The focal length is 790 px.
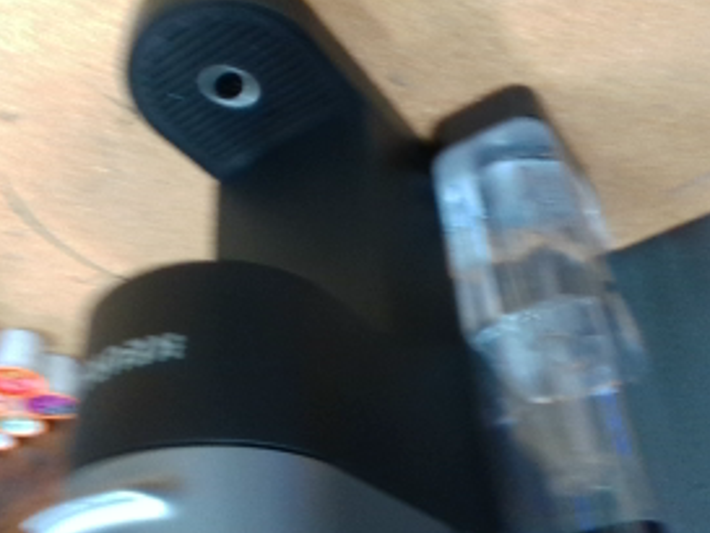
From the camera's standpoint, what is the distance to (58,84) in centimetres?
48.6

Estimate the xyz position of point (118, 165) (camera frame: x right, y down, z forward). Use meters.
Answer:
(-0.160, -0.069, 0.544)

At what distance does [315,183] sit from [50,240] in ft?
0.837

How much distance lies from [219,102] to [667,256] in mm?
370

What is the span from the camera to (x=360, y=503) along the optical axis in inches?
11.47

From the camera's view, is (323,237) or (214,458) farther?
(323,237)

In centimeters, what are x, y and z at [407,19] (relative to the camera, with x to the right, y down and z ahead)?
(3.0, -14.2, 46.0)

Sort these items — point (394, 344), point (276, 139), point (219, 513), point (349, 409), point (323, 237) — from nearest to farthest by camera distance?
point (219, 513) → point (349, 409) → point (394, 344) → point (323, 237) → point (276, 139)

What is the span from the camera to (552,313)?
426 millimetres

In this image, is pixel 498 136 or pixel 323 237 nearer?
pixel 323 237

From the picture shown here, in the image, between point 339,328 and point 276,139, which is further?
point 276,139

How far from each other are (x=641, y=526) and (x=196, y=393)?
0.199 m

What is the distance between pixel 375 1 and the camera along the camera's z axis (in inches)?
17.69

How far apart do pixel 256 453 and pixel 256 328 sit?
50mm

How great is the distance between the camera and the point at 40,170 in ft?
1.785

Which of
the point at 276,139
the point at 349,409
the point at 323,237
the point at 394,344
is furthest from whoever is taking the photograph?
the point at 276,139

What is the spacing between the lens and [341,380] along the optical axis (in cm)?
31.5

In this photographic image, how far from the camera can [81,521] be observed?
258mm

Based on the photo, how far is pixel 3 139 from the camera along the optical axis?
0.520 metres

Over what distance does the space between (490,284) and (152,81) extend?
0.223m

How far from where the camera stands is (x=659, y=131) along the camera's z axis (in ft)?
1.779

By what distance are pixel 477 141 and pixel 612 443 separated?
0.211 m

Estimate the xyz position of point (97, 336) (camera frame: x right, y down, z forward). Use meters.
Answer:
(-0.100, 0.027, 0.312)
